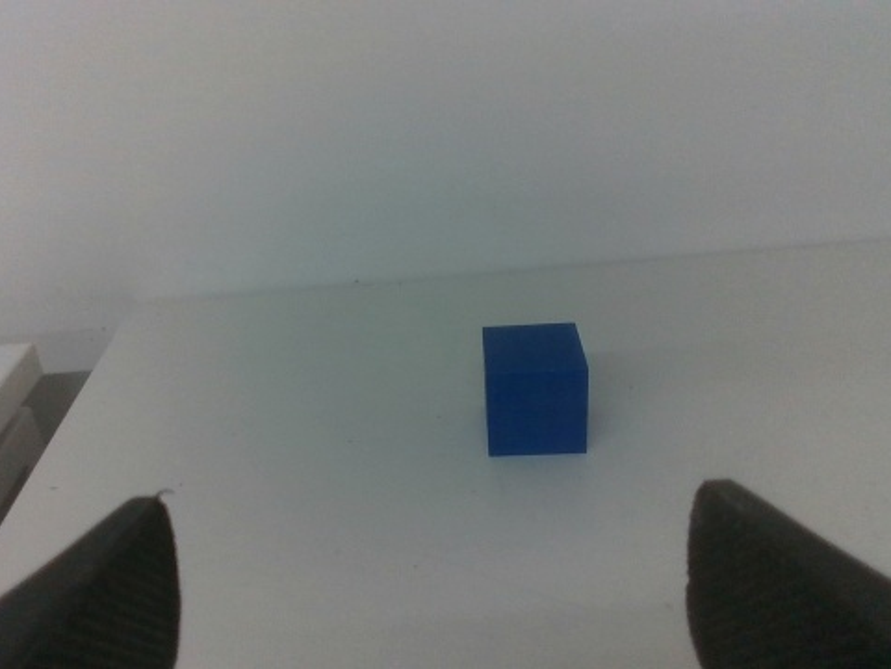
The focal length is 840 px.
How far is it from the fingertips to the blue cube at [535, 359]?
About 29.8 centimetres.
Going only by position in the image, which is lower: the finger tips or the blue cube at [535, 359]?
The finger tips.
